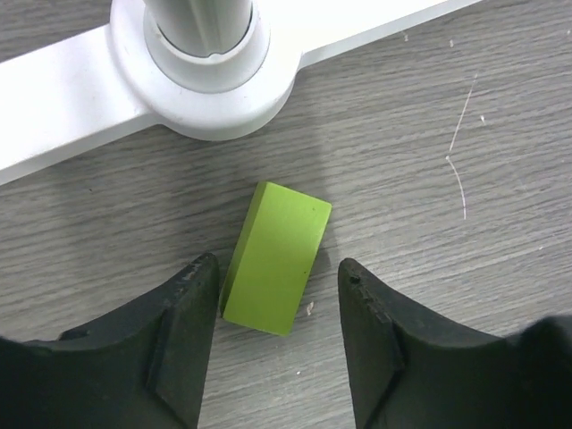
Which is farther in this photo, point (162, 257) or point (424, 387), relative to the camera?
point (162, 257)

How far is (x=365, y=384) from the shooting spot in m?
0.094

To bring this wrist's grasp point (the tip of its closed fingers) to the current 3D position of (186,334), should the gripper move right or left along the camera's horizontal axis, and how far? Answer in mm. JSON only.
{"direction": "left", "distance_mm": 21}

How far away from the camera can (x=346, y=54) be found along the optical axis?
0.508 feet

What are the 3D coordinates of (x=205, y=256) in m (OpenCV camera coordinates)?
(-0.029, 0.015, 0.140)

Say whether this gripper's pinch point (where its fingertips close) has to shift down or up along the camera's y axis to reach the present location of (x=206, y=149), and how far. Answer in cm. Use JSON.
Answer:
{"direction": "up", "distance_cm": 4.4}

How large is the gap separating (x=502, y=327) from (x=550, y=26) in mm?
136

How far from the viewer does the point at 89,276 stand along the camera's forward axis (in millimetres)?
145

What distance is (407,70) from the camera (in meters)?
0.160

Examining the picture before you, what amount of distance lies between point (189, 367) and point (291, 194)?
6.3 centimetres

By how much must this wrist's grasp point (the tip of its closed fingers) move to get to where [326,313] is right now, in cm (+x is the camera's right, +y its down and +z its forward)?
(2.1, 2.3, 1.3)

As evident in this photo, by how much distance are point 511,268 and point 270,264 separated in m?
0.117

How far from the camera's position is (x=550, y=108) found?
0.173 m

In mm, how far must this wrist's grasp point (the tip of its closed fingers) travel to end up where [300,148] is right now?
46

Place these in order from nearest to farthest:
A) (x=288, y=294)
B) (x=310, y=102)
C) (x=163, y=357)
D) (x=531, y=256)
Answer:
(x=163, y=357) → (x=288, y=294) → (x=310, y=102) → (x=531, y=256)

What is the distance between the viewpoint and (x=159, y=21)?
8.9 centimetres

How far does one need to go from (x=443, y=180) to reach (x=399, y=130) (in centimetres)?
3.0

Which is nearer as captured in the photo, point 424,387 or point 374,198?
point 424,387

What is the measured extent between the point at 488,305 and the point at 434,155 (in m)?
0.073

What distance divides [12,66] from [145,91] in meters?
0.041

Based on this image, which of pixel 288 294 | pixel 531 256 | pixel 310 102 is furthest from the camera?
pixel 531 256

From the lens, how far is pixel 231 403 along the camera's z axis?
158mm

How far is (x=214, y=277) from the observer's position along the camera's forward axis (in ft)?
0.441

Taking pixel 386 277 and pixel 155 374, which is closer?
pixel 155 374

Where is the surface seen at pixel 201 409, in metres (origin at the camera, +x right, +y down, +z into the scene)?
(-0.035, 0.080, 0.156)

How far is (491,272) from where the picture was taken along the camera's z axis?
0.571 ft

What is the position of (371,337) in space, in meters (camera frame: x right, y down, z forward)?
(0.019, 0.028, 0.088)
